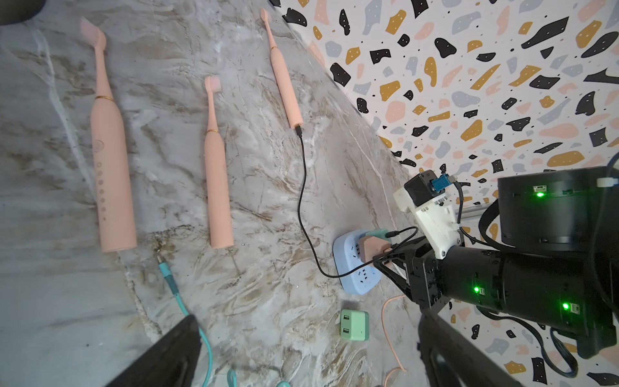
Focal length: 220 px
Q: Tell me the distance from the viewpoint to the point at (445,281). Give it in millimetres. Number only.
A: 242
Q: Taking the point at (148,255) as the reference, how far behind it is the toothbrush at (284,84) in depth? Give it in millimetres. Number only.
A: 162
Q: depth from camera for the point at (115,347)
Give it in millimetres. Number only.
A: 185
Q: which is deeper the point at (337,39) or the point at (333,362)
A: point at (337,39)
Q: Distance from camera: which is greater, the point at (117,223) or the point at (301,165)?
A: point at (301,165)
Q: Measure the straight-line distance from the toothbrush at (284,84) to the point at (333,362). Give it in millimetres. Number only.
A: 428
